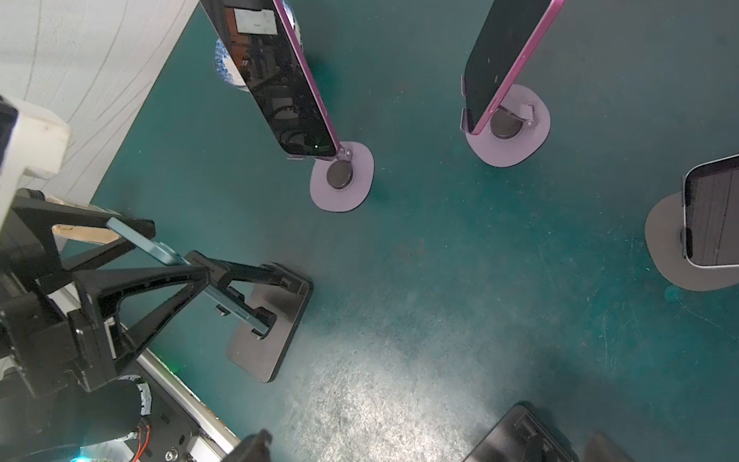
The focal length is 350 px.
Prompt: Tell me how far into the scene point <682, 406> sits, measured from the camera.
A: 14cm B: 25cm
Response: B

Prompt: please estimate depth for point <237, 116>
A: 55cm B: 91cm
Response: A

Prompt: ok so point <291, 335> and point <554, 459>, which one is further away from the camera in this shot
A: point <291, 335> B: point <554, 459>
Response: A

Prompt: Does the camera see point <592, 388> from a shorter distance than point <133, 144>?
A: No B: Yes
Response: B

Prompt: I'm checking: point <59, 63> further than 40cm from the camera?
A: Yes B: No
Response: A

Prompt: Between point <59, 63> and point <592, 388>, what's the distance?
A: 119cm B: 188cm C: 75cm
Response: C

